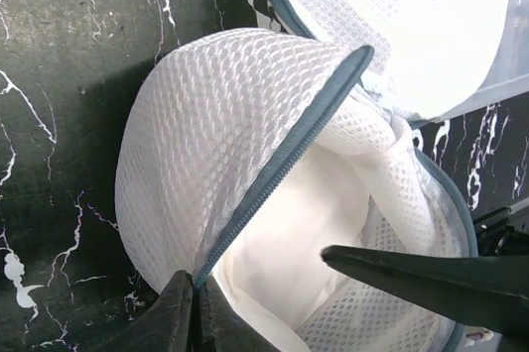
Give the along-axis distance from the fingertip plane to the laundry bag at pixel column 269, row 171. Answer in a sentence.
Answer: Only counting the approach direction, the laundry bag at pixel column 269, row 171 is forward of the fingertip plane by 0.010 m.
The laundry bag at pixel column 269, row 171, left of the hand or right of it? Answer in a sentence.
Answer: The laundry bag at pixel column 269, row 171 lies to the gripper's right.
